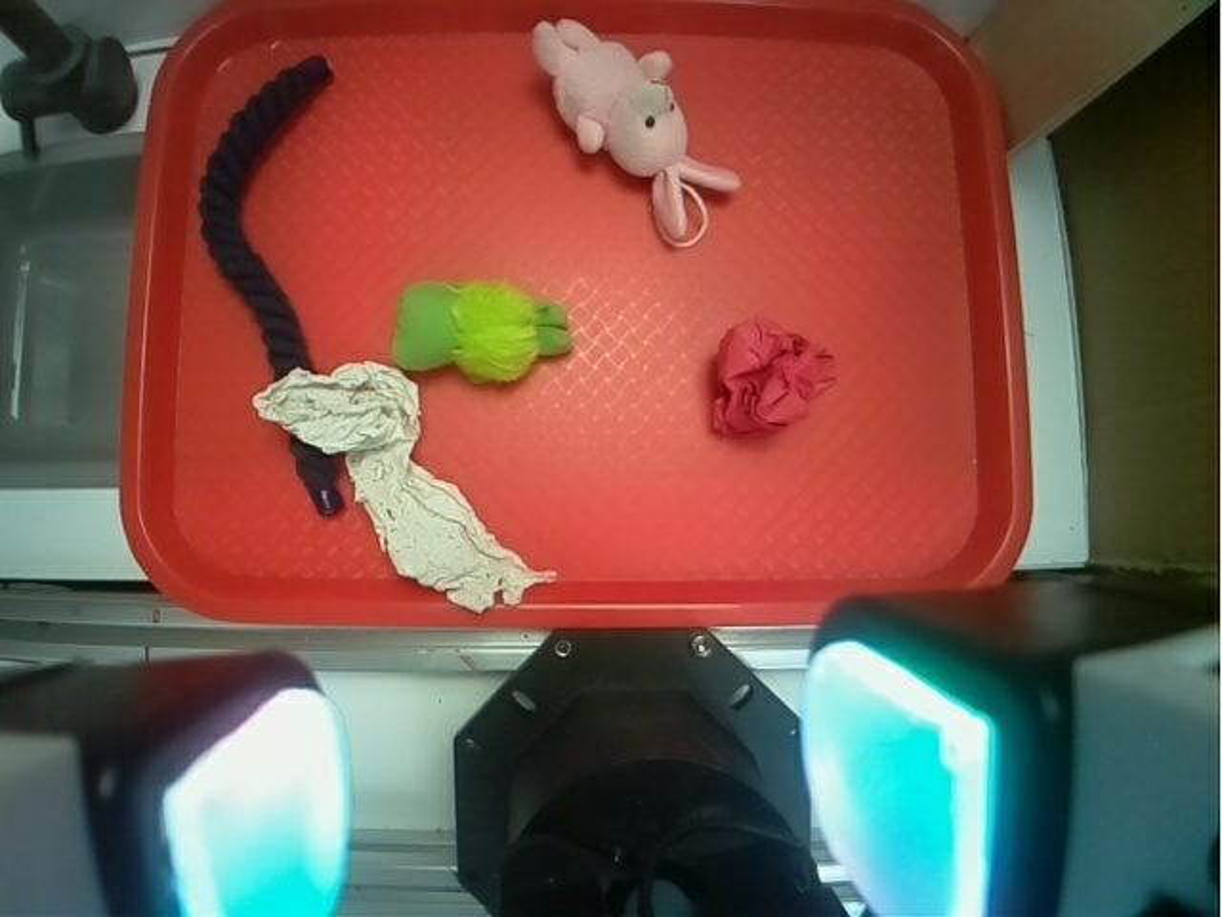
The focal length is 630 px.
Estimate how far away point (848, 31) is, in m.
0.301
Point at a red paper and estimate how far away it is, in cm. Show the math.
Pixel: (768, 377)
Endpoints: (715, 376), (833, 384)
Size in the image = √((833 − 715)² + (384 − 376)²) = 118 px
Physical size ≈ 4.8 cm
Distance from the camera = focal length × physical size / size in the image = 630 × 4.8 / 118 = 25.6 cm
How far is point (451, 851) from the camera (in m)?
0.281
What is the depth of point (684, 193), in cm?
29.7
